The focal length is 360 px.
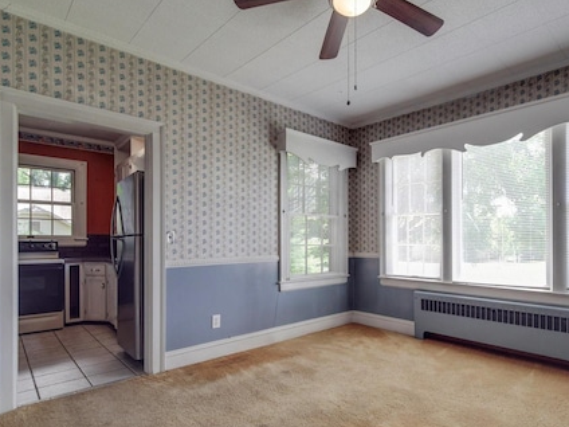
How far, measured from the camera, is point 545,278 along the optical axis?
9.29 ft

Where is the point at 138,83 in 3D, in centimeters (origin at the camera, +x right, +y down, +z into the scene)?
(-112, -100, 307)

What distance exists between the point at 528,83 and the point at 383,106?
1.44m

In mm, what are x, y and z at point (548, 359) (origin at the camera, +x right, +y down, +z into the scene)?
(2275, 1256, 2750)

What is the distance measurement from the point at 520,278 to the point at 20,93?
4061mm

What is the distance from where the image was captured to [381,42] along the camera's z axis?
2.69m

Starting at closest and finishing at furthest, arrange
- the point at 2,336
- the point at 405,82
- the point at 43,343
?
1. the point at 2,336
2. the point at 405,82
3. the point at 43,343

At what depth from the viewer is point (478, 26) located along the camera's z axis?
244 centimetres

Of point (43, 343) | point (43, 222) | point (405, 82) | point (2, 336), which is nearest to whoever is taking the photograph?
point (2, 336)

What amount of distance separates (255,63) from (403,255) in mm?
2502

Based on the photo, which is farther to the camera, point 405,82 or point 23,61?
point 405,82

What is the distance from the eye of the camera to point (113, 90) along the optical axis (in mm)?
2956

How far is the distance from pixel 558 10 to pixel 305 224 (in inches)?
111

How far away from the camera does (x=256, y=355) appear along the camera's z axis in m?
3.28

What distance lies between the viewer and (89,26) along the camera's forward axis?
2.75 m

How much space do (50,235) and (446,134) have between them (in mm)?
5154

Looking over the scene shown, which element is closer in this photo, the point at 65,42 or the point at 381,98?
the point at 65,42

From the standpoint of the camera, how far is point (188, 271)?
318 centimetres

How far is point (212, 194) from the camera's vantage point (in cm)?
336

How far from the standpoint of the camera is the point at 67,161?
530cm

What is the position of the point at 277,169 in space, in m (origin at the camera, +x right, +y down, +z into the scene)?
(-0.05, -0.44, 3.86)

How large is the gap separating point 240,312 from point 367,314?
1.67 metres

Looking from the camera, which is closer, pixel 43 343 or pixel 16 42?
pixel 16 42
